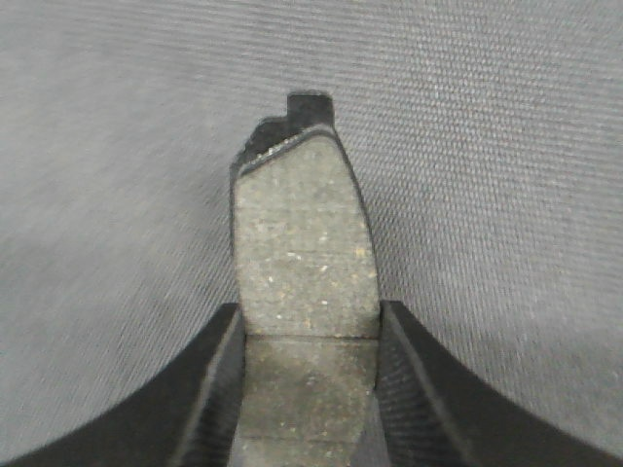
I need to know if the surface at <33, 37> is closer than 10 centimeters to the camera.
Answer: No
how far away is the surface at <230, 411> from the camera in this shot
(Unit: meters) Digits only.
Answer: 0.10
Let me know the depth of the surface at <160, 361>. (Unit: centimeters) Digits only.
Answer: 18
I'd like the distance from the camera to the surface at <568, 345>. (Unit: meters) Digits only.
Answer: 0.17
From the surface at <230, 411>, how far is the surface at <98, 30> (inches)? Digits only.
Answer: 6
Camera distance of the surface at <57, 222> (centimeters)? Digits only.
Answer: 19
